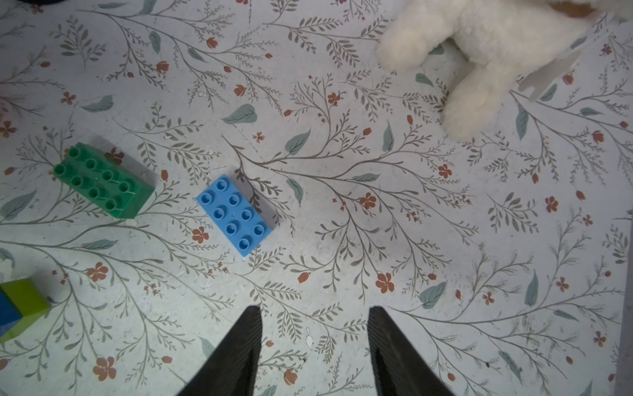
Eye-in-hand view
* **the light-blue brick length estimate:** 0.063 meters
